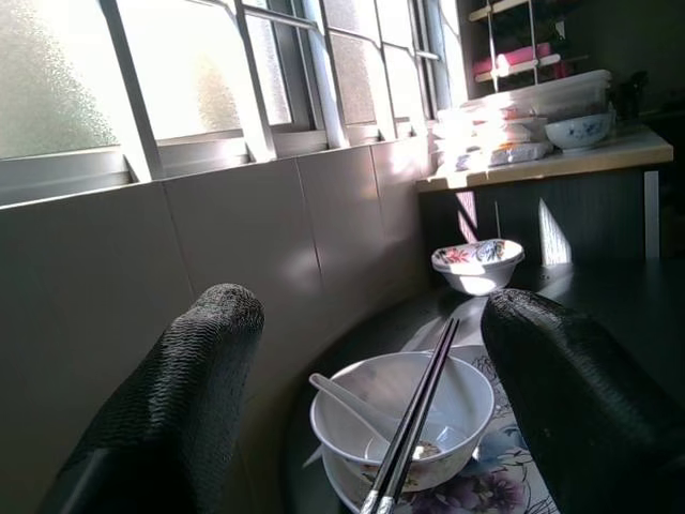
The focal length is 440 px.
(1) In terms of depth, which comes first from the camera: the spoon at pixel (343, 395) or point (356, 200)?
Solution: The spoon at pixel (343, 395).
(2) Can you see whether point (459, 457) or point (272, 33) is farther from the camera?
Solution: Point (272, 33).
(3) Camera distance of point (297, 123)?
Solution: About 704 mm.
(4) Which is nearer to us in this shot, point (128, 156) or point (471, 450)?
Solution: Point (471, 450).
